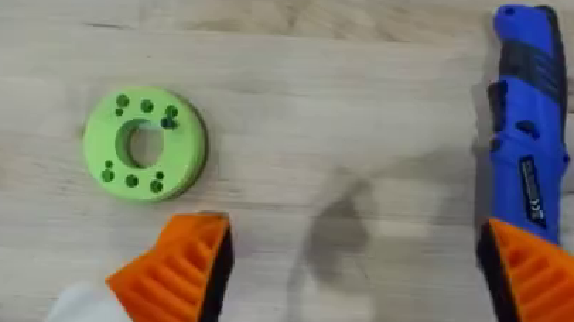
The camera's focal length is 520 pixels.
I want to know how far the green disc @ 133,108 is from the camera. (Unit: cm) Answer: About 38.6cm.
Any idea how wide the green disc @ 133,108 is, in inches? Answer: Probably around 3.6in.
